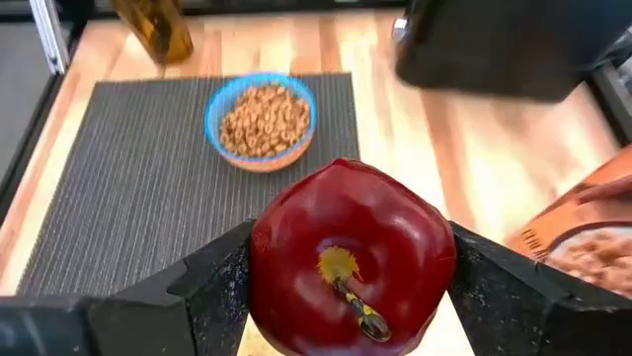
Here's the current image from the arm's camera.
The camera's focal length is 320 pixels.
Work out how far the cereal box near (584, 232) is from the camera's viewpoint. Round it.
26 cm or so.

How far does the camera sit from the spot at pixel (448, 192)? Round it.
37 cm from the camera.

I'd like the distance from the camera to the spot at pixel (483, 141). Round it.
Roughly 41 cm.

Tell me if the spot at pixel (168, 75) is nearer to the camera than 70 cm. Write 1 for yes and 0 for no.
1

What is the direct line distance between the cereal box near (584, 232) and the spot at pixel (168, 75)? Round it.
That's roughly 53 cm.

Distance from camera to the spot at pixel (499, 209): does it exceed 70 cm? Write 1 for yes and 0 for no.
0

